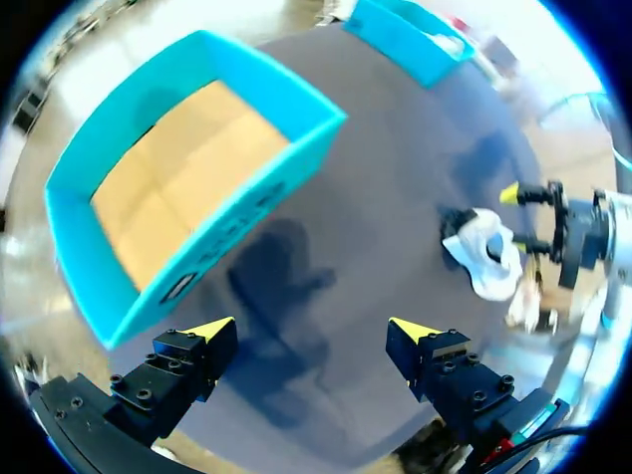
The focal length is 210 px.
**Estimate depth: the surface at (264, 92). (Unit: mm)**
239

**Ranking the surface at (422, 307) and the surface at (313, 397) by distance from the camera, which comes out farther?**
surface at (422, 307)

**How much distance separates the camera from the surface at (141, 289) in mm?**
249

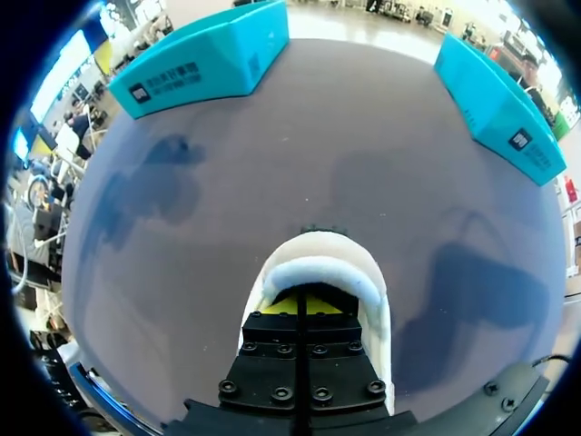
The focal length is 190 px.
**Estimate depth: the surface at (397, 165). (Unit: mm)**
206

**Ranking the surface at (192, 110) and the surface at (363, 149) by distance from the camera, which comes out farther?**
surface at (192, 110)

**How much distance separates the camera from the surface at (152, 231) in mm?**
198

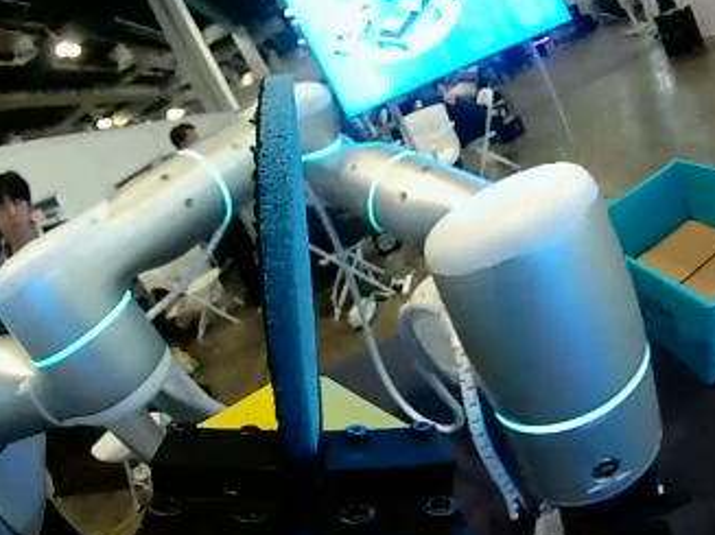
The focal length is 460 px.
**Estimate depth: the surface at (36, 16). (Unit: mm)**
3738

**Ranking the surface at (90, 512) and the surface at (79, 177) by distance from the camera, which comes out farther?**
surface at (79, 177)

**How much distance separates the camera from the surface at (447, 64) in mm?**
1640

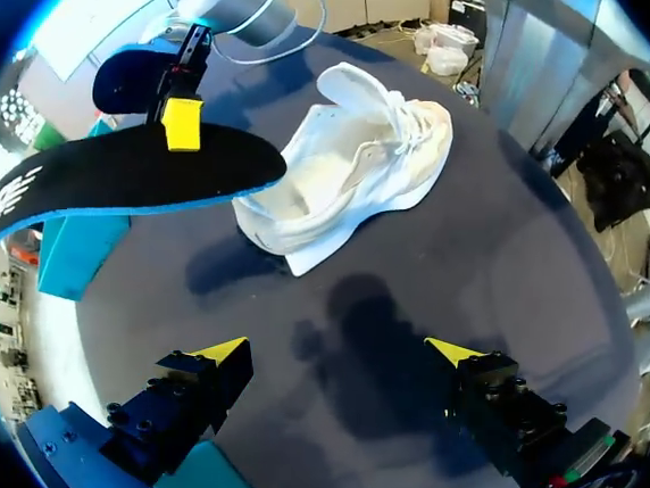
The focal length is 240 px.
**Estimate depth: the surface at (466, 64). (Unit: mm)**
1264

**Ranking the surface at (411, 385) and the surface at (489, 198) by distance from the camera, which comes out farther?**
surface at (489, 198)

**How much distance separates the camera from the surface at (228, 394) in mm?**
77

